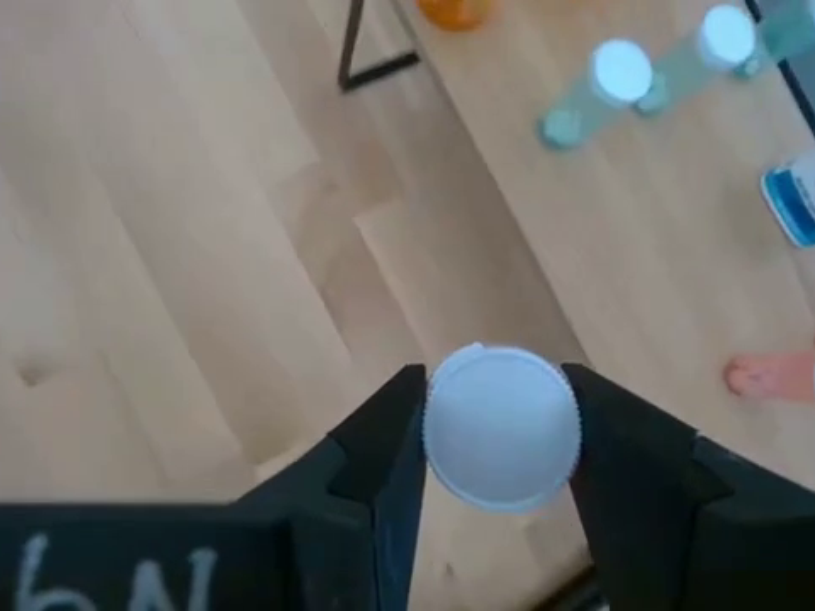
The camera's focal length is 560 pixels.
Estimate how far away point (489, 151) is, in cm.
27.6
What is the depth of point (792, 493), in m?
0.061
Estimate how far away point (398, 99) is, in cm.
42.3
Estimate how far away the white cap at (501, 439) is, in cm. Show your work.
Actual span ≈ 2.7 cm
Endpoints: (495, 509), (511, 347)
Span in the image = √((511 - 495)² + (509 - 347)²) = 163 px
Distance from the camera = focal length × actual span / span in the image = 560 × 2.7 / 163 = 9.3 cm
